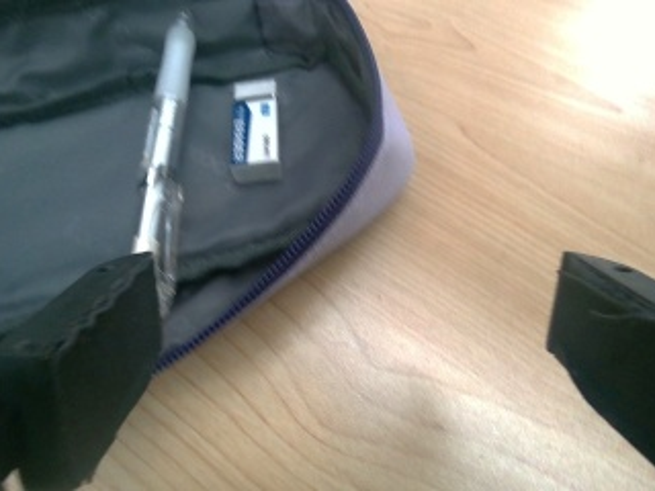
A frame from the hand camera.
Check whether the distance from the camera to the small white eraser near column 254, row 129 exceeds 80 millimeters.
yes
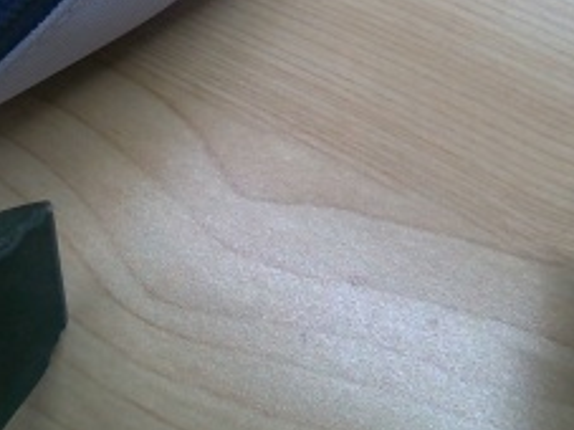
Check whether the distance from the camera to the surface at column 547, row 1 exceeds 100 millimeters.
yes
